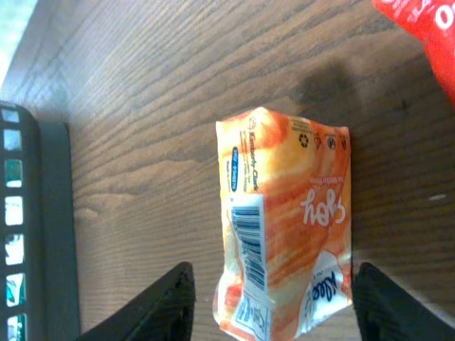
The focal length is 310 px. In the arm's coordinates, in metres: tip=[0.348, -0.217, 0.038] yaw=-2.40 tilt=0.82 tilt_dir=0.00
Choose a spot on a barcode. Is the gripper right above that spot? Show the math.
Barcode: at (246, 222)
Spot straight below the gripper: (268, 279)
Gap right in the picture: about -0.004 m
Gap up in the picture: about 0.018 m
Picture right, in the arm's axes = (cos(yaw), sin(yaw)) = (cos(-2.40), sin(-2.40)) = (-0.737, -0.675)
Picture up, in the arm's axes = (-sin(yaw), cos(yaw)) = (0.675, -0.737)
Move = gap right * picture right + gap up * picture up = -0.004 * (-0.737, -0.675) + 0.018 * (0.675, -0.737) = (0.015, -0.011) m
Goal = tip + move = (0.348, -0.217) + (0.015, -0.011) = (0.363, -0.228) m
Length of the move = sqrt(0.015^2 + (-0.011)^2) = 0.019 m
Lined up (within 0.02 m)? 0.019 < 0.02, so yes
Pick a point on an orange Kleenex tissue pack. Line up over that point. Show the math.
Orange Kleenex tissue pack: at (284, 154)
Spot straight below the gripper: (268, 279)
Gap right in the picture: about 0.007 m
Gap up in the picture: about 0.039 m
Picture right, in the arm's axes = (cos(yaw), sin(yaw)) = (cos(-2.40), sin(-2.40)) = (-0.737, -0.675)
Picture up, in the arm's axes = (-sin(yaw), cos(yaw)) = (0.675, -0.737)
Move = gap right * picture right + gap up * picture up = 0.007 * (-0.737, -0.675) + 0.039 * (0.675, -0.737) = (0.021, -0.033) m
Goal = tip + move = (0.348, -0.217) + (0.021, -0.033) = (0.369, -0.250) m
Length of the move = sqrt(0.021^2 + (-0.033)^2) = 0.039 m
Lined up already (within 0.02 m)? 0.039 >= 0.02, so no
